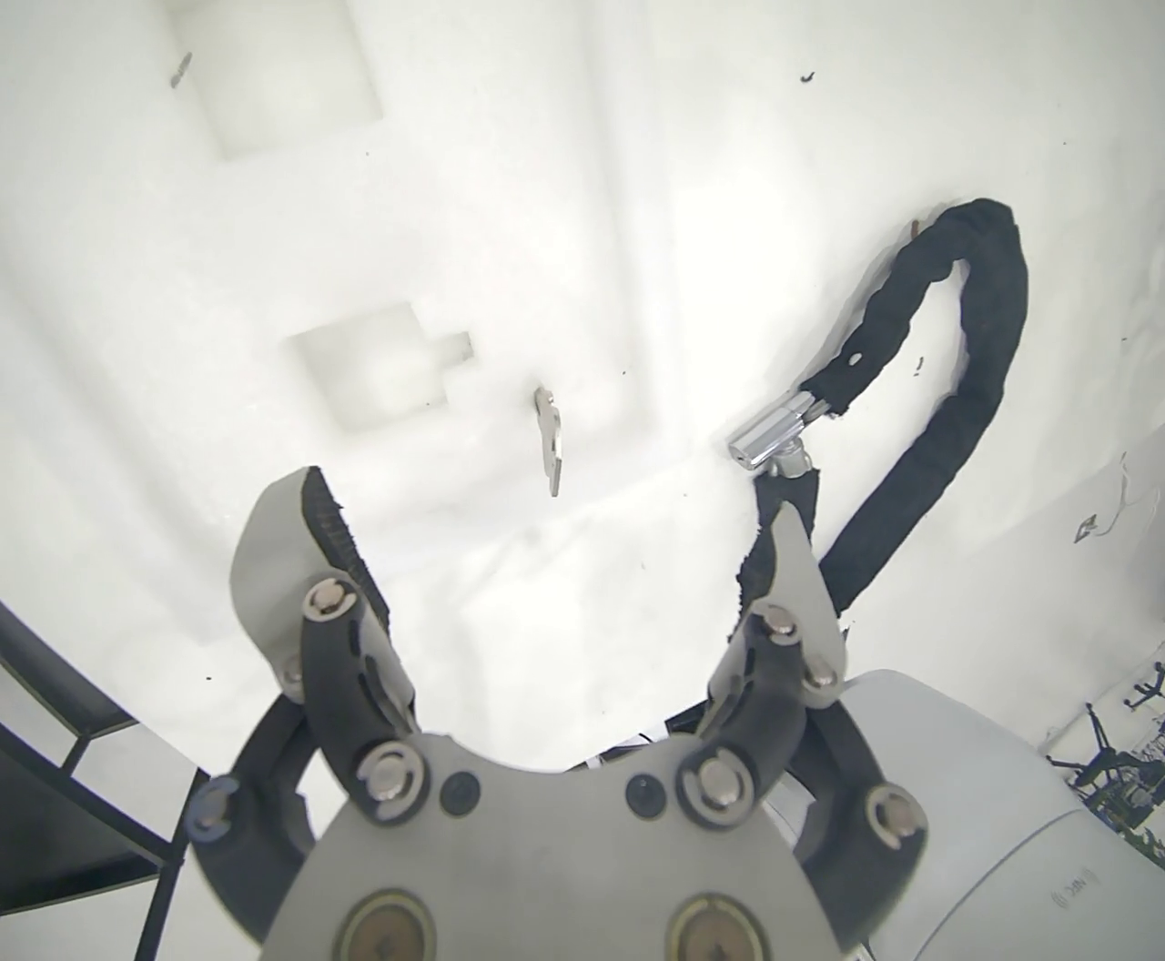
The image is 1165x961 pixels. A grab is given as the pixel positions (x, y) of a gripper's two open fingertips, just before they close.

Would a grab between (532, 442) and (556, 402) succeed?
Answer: No

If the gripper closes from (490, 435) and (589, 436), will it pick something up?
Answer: Yes

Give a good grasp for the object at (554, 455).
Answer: [[511, 432], [571, 431]]

